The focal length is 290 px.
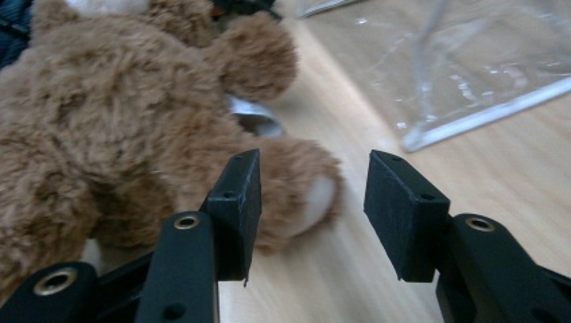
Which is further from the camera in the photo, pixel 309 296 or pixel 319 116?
pixel 319 116

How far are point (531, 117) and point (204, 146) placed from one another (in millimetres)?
260

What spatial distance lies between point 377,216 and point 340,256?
10.0 cm

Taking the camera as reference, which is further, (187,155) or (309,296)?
(309,296)

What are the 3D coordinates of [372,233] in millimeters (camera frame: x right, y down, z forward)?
(57, 48, 192)

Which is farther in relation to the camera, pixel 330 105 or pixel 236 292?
pixel 330 105

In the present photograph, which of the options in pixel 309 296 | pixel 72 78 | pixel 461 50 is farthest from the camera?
pixel 461 50

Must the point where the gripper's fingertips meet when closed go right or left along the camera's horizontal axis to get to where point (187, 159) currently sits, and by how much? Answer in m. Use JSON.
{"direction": "left", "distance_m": 0.058}

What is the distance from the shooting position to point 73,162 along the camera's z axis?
0.141 meters

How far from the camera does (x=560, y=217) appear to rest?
0.610 ft

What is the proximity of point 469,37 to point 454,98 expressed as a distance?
0.355ft

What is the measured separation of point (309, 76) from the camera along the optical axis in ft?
0.983

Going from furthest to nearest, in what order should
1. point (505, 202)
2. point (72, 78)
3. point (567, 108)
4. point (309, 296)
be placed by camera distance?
1. point (567, 108)
2. point (505, 202)
3. point (309, 296)
4. point (72, 78)

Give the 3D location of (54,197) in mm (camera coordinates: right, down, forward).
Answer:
(-102, 16, 128)

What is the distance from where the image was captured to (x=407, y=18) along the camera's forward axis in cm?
34.9

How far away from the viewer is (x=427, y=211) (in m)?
0.072

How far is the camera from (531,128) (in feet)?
0.757

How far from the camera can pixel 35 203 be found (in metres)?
0.122

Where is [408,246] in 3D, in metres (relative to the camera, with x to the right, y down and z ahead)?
(0.032, 0.022, 0.076)

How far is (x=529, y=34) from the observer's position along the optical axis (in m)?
0.306

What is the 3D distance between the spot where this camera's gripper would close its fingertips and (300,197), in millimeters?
26

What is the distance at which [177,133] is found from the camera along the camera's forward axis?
0.502 ft

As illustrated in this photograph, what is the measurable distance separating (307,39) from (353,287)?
275mm

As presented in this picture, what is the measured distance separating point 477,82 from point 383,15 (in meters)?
0.150

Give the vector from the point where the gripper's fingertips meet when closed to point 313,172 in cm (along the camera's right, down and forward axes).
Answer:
(0.5, -0.1, 3.5)

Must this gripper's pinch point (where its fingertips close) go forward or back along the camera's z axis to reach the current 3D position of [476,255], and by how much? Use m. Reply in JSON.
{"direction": "back", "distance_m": 0.054}

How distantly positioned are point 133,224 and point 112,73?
0.086 metres
